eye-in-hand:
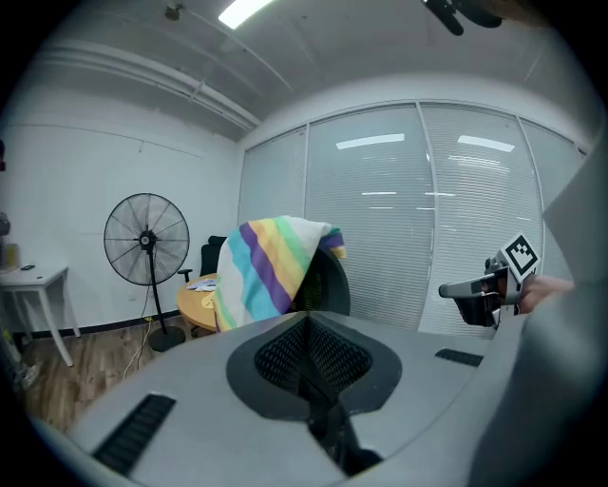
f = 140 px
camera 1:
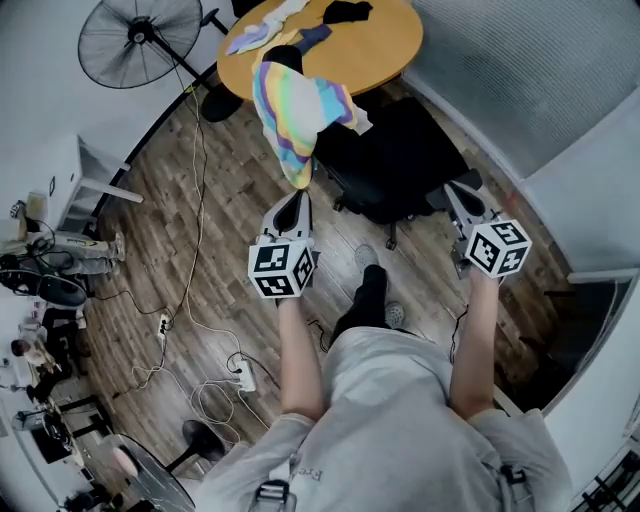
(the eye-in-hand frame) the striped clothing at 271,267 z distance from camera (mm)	177
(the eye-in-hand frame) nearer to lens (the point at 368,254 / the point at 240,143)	point at 368,254
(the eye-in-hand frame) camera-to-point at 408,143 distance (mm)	843
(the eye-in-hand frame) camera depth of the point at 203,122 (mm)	1415
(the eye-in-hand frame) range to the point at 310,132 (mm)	1291
